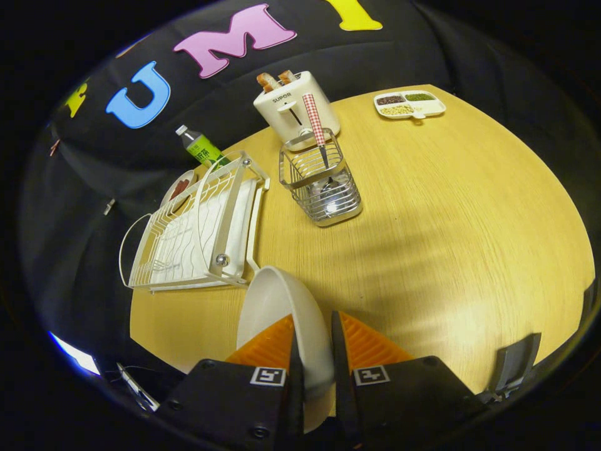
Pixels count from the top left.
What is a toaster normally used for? It is used to brown slices of bread with heat.
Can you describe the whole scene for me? A gripper with orange fingers is holding a white bowl over a light wooden table. On the table there are a toaster with bread in it, a metal wire basket with a checkered-handled utensil, a white wire rack, a bottle and a small divided tray. Behind the table is a dark cloth with large colourful letters on it.
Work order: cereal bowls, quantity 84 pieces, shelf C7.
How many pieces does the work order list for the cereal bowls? The work order lists 84 pieces.
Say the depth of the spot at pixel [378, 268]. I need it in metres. approximately 0.202 m
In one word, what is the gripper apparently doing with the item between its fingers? Holding
